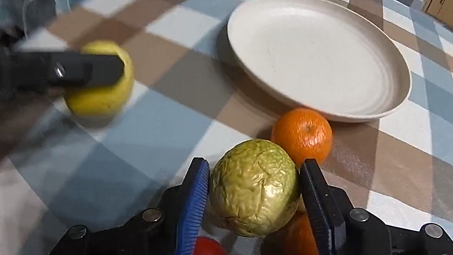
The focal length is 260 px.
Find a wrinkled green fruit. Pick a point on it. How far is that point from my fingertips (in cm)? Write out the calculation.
Where the fingertips would meet: at (256, 174), depth ~ 12.9 cm
Wrinkled green fruit: at (254, 191), depth ~ 10.1 cm
Ahead = object depth - fingertip depth = 10.1 - 12.9 = -2.8 cm
Right of the fingertips ~ -0.1 cm
Down from the fingertips ~ -0.1 cm
Distance = sqrt(ahead**2 + right**2 + down**2) = sqrt((-2.8)**2 + (-0.1)**2 + (-0.1)**2) = 2.8 cm
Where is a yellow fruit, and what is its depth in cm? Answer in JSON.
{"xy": [107, 99], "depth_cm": 13.3}
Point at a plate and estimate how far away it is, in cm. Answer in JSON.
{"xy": [308, 50], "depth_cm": 26.7}
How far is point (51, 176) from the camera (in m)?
0.14
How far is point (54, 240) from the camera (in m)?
0.11
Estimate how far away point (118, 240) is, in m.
0.07
